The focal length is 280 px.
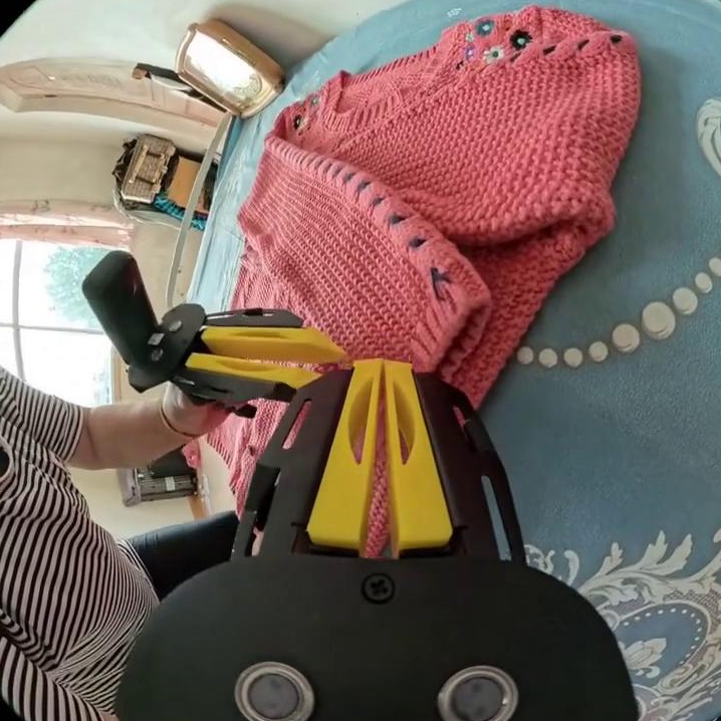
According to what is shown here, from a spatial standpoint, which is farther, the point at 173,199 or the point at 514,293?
the point at 173,199

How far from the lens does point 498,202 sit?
0.146 m

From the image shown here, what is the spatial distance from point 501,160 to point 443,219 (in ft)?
0.200

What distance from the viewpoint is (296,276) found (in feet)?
1.002

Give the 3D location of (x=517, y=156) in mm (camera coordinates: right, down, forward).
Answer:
(98, -133, 135)

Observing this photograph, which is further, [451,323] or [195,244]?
[195,244]

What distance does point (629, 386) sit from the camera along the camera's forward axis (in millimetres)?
115

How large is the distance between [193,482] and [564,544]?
167.76 inches

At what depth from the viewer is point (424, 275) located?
185 millimetres

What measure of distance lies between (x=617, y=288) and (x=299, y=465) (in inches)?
7.56

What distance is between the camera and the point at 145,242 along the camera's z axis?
2336mm

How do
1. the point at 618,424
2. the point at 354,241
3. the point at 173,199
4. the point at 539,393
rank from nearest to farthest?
the point at 618,424 → the point at 539,393 → the point at 354,241 → the point at 173,199

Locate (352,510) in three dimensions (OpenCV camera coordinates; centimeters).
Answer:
(-0.2, 3.7, 6.4)

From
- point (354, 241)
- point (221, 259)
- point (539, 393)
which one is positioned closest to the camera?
point (539, 393)

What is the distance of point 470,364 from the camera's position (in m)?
0.179

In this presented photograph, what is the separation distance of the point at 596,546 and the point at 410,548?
162 mm

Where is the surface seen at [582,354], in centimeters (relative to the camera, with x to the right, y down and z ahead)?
(13.5, -0.5, 13.8)

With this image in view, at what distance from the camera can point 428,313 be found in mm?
191

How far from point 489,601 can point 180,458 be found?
412.3 cm

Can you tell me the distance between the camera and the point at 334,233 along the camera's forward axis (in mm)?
267

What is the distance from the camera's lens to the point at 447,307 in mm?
171

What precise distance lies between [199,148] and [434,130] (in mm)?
2511
